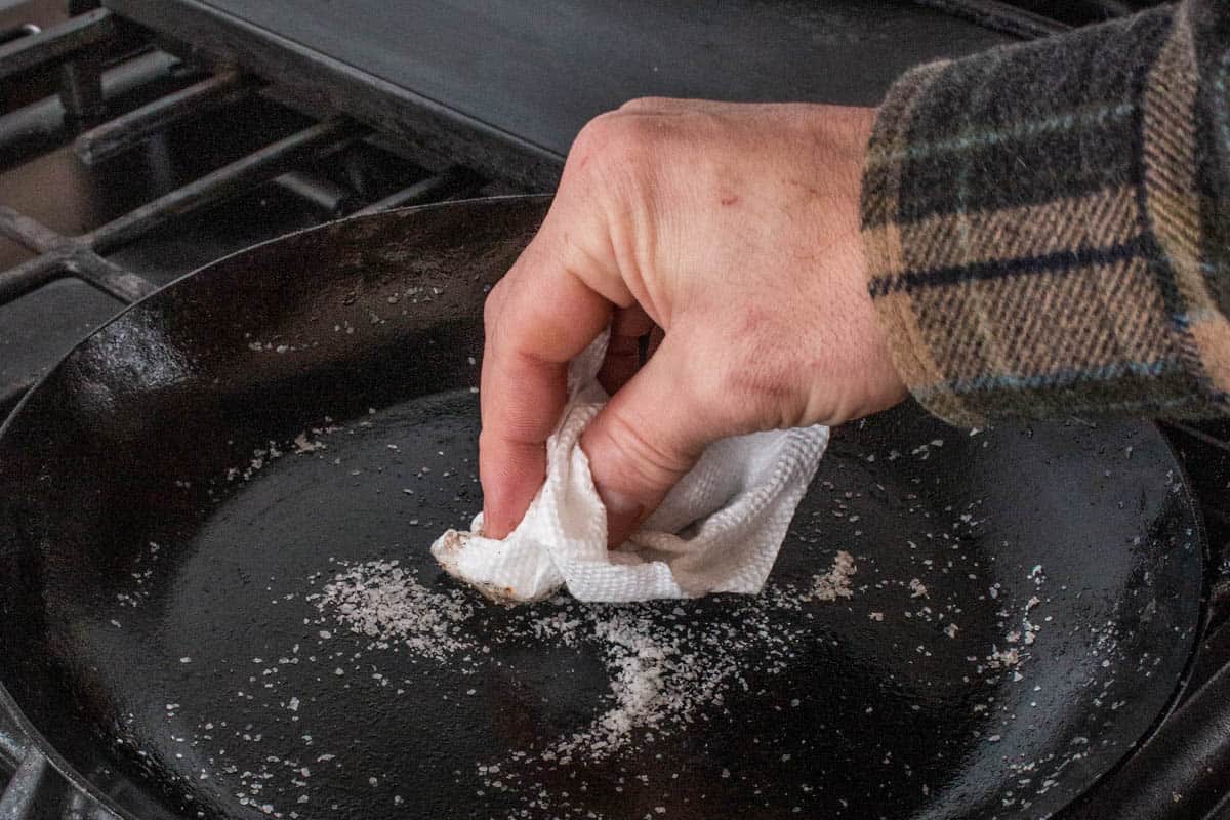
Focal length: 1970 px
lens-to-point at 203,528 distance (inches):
22
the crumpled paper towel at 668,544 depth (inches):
21
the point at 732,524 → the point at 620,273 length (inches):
3
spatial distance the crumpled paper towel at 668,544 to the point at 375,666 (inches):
3
